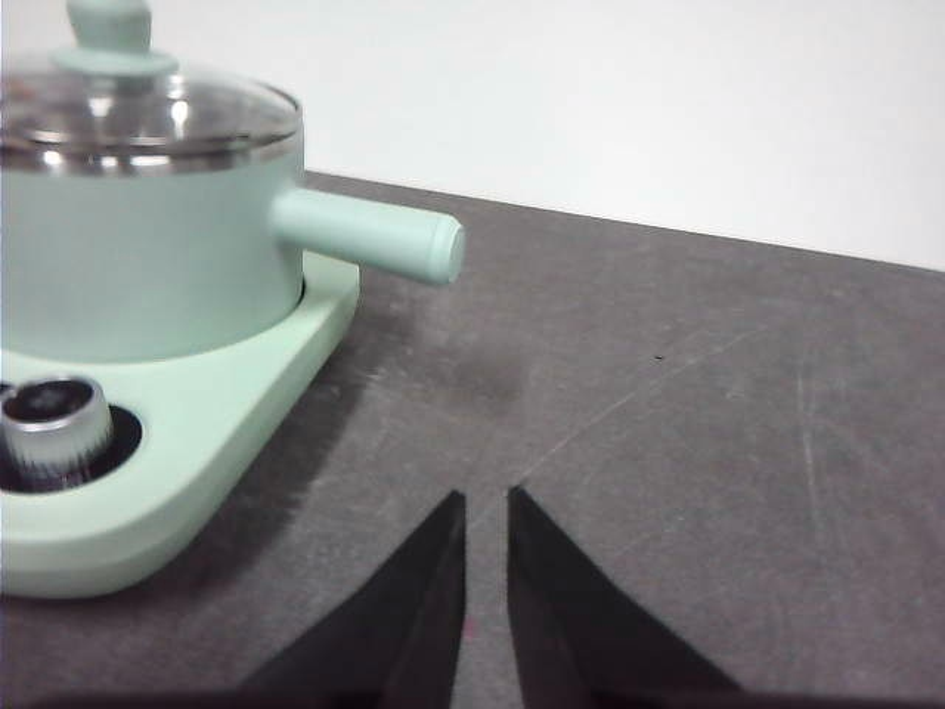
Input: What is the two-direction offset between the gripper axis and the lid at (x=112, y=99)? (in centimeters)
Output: It's 14.6 centimeters left and 7.0 centimeters up in the gripper's frame.
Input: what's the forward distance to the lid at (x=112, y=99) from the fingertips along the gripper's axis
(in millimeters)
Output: Looks like 177 millimeters.
